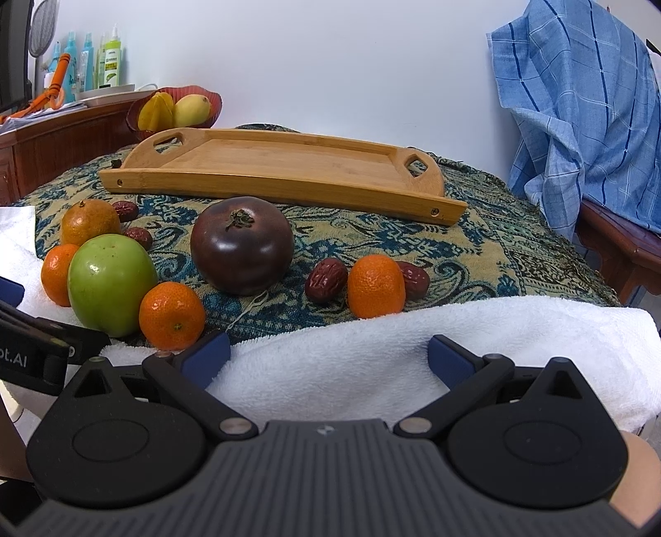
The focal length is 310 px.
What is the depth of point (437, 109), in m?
0.698
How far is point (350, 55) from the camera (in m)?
0.656
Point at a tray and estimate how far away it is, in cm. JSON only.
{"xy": [221, 176], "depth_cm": 26.6}
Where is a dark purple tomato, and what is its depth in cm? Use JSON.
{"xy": [242, 239], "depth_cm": 17.1}
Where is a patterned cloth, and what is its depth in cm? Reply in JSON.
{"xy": [577, 151], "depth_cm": 43.8}
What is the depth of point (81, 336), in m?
0.110
